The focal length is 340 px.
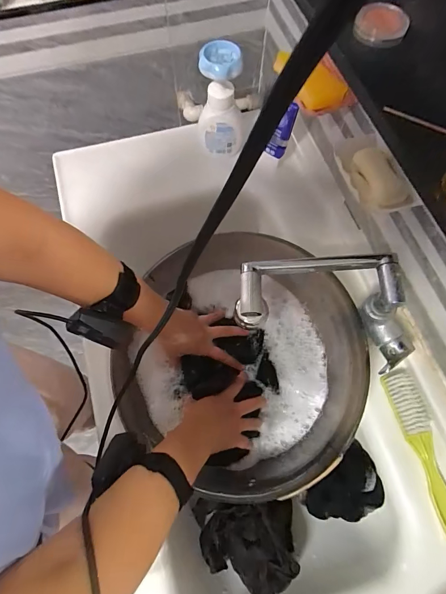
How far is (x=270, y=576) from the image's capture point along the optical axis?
47.1 cm

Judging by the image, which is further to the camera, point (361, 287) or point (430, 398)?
point (361, 287)

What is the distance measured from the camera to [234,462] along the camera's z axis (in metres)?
0.500

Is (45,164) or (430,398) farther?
(45,164)

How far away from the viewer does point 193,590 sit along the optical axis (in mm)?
480

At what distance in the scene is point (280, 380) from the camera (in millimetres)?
548

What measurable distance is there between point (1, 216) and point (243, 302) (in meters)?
0.285

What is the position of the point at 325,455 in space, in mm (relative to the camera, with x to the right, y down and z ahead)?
(128, 199, 420)

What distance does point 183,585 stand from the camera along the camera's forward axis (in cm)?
48.7

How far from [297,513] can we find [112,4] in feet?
3.097

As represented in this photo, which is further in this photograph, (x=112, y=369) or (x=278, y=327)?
(x=278, y=327)

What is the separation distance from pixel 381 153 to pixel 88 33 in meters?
0.591

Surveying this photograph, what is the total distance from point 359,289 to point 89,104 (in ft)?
2.410

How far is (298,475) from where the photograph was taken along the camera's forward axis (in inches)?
16.53

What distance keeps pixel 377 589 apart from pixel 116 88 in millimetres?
1036

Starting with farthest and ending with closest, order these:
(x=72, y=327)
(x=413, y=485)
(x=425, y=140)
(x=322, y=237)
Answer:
1. (x=322, y=237)
2. (x=413, y=485)
3. (x=72, y=327)
4. (x=425, y=140)

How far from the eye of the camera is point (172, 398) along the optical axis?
0.538 meters

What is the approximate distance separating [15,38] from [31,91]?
0.102m

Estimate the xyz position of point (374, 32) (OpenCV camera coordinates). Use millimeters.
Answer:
(164, -287, 363)

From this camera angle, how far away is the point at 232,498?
431 millimetres

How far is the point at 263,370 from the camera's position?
555 millimetres

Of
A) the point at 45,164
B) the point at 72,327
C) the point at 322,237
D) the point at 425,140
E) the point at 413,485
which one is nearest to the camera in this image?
the point at 425,140

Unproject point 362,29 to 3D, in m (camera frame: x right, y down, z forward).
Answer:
(0.153, -0.294, 0.368)
